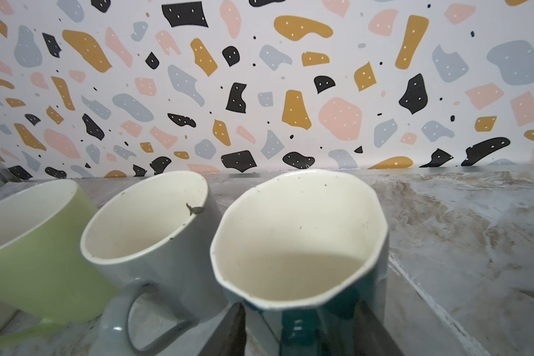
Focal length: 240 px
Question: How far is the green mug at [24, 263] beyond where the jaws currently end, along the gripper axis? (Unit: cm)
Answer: around 6.0 centimetres

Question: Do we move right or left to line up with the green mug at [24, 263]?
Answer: left

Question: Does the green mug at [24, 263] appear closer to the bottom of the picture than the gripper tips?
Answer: no

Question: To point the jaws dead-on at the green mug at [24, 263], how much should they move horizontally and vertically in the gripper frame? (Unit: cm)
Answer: left by 19.2 centimetres, down by 3.6 centimetres

